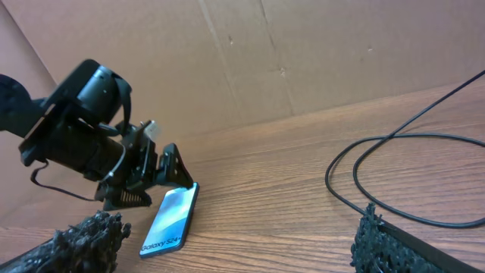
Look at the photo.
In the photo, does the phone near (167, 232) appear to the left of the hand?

yep

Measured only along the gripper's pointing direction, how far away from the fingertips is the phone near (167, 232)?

about 8.8in

